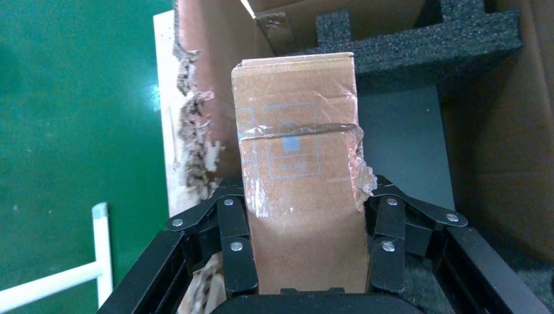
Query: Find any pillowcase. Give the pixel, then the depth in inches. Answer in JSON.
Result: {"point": null, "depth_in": null}
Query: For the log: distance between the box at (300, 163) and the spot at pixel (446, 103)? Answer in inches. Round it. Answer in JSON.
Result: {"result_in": 16}
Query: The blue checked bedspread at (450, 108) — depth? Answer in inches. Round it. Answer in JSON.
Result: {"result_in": null}
